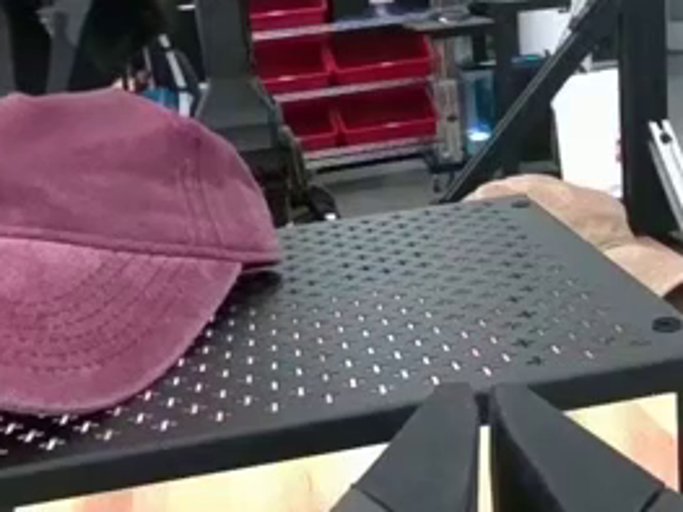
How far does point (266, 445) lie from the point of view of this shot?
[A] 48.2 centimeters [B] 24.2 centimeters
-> B
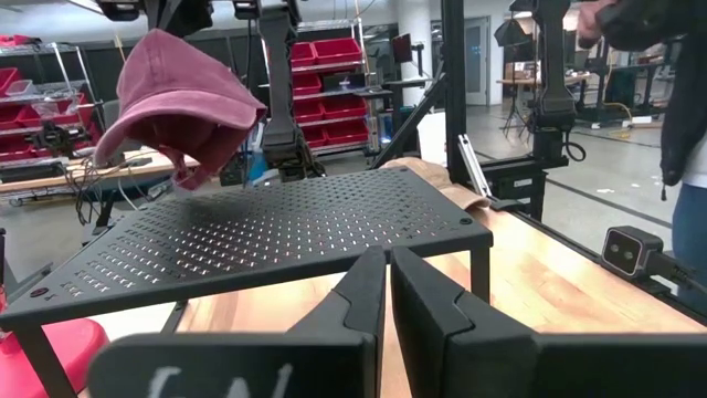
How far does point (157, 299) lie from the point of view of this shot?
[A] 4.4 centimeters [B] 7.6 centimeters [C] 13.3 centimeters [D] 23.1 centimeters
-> D
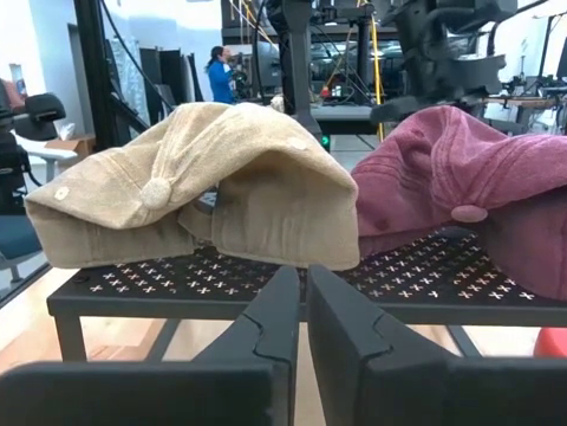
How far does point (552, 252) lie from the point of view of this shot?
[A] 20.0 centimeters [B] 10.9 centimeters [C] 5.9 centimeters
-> A
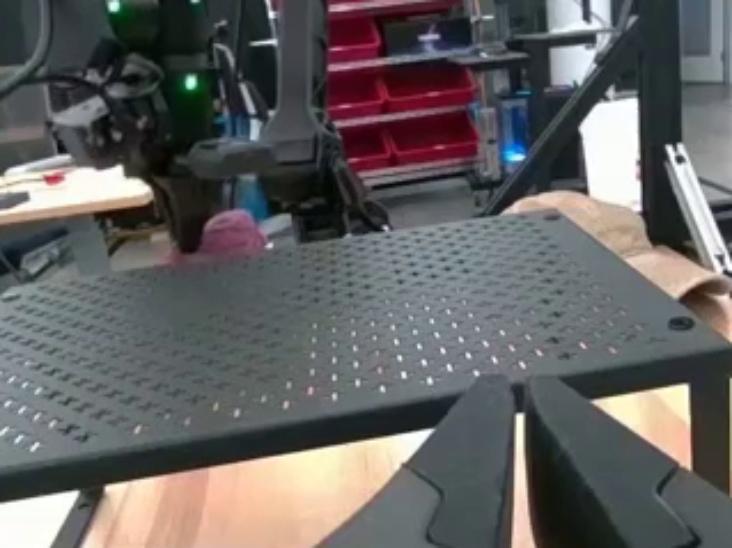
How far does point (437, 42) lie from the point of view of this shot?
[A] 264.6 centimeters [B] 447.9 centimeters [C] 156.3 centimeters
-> B
